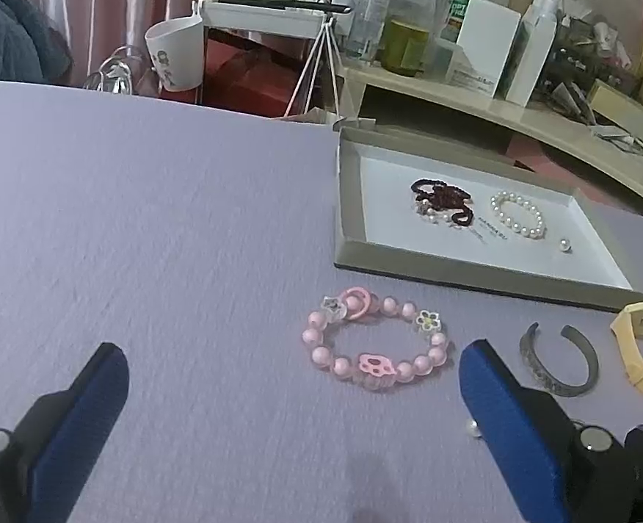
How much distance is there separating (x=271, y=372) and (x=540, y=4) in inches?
43.39

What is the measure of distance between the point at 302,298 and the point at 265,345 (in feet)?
0.154

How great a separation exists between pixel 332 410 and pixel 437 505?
77 mm

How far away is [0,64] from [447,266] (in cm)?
94.2

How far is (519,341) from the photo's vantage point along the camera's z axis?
0.987 ft

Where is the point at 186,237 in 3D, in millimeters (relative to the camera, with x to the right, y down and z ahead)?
(-96, -16, 312)

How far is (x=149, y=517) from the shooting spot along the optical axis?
0.545 ft

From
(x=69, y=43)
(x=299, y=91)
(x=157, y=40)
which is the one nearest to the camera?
(x=157, y=40)

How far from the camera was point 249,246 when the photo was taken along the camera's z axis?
1.051ft

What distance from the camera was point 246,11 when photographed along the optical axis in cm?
63.3

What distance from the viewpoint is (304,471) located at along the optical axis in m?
0.202

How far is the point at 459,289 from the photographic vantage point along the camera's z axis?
1.090 feet

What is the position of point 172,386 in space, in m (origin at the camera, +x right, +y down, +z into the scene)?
(-0.077, 0.067, 0.222)

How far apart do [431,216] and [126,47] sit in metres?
0.883

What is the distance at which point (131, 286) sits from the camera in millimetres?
266

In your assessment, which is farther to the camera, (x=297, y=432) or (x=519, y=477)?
(x=297, y=432)

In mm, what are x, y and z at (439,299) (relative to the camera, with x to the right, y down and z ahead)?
(85, 28, 319)

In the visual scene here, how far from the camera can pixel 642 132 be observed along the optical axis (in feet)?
2.900

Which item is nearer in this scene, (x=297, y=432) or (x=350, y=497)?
(x=350, y=497)

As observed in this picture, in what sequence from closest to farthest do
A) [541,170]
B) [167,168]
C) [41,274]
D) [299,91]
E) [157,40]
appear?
[41,274] → [167,168] → [157,40] → [299,91] → [541,170]

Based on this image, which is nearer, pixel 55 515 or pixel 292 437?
pixel 55 515

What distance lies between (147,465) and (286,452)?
0.067 m

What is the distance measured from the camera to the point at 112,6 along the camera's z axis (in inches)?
35.70
